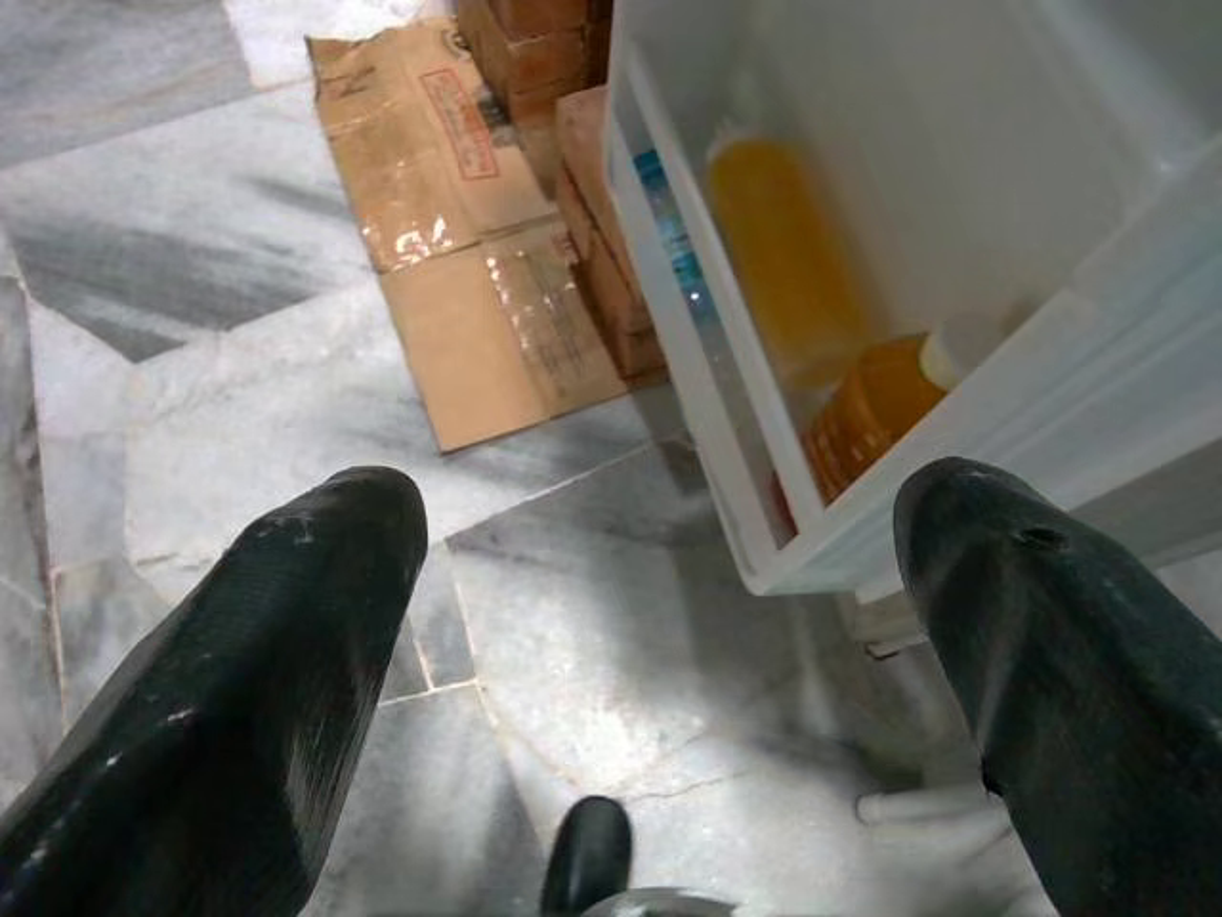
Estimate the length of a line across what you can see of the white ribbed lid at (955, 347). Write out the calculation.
Actual size ≈ 3.1 cm
Endpoints: (927, 377), (986, 317)
Size in the image = sqrt((986 - 927)^2 + (377 - 317)^2) = 84 px
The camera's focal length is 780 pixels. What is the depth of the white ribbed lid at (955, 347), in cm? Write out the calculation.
Distance = focal length * actual size / size in the image = 780 * 3.1 / 84 = 28.8 cm
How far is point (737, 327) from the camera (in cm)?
39.7
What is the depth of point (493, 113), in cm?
94.0
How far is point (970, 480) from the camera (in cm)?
9.0
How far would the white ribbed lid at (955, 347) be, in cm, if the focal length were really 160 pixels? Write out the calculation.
Distance = focal length * actual size / size in the image = 160 * 3.1 / 84 = 5.9 cm
